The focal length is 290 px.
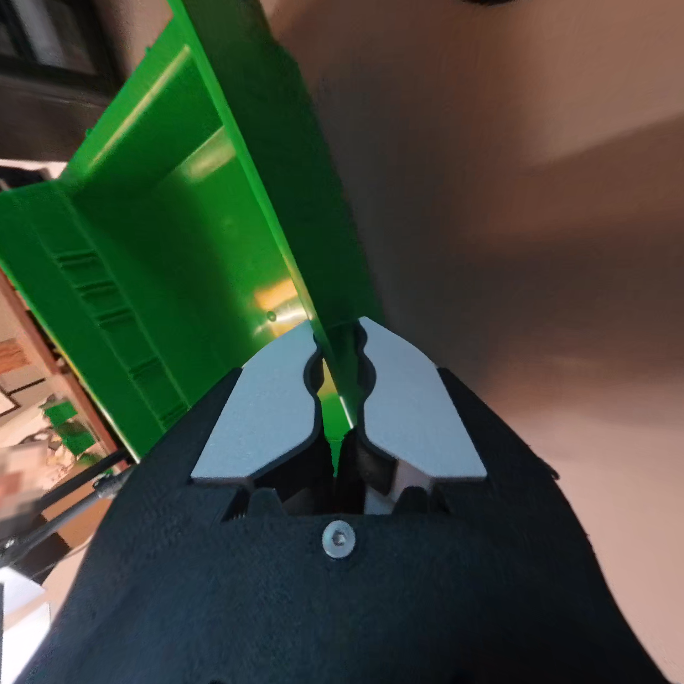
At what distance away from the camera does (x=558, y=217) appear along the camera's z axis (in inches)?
5.16

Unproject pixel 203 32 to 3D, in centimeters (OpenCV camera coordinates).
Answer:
(-4.4, -9.8, 9.1)

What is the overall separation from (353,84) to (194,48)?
0.10 metres

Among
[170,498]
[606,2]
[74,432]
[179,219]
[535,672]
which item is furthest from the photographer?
[74,432]

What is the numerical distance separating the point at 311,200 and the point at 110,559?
131 millimetres

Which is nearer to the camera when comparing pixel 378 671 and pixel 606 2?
pixel 378 671

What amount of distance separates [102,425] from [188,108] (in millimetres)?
1707

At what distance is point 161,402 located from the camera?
23.8 centimetres

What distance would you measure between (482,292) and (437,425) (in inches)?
4.49

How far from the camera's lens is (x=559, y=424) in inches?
6.50

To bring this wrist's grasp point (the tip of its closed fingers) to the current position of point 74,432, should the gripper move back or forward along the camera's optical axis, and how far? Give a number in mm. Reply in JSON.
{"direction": "forward", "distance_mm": 1428}

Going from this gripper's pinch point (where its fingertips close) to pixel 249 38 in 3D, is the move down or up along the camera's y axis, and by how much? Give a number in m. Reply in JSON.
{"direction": "up", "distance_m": 0.111}

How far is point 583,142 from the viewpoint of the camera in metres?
0.12

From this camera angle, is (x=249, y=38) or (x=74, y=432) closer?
(x=249, y=38)

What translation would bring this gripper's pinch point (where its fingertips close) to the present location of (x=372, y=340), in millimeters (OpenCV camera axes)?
(12, 9, -35)

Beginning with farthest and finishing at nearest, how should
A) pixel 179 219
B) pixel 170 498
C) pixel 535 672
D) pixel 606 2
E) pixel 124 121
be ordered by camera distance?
pixel 179 219
pixel 124 121
pixel 606 2
pixel 170 498
pixel 535 672

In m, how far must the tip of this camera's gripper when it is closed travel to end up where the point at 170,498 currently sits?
0.10

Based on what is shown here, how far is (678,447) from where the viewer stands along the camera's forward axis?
0.14m

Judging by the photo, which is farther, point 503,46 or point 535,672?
point 503,46

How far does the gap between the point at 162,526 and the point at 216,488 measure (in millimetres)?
11

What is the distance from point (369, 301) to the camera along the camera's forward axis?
16.1cm

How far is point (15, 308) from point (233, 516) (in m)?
1.75

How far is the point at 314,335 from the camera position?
11.3 centimetres

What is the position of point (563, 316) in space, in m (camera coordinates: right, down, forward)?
(0.111, -0.013, 0.144)

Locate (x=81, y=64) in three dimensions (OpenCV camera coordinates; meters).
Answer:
(-0.224, -0.239, 0.247)

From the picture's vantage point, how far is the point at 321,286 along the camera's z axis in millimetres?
120

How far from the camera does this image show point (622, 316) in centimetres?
13.1
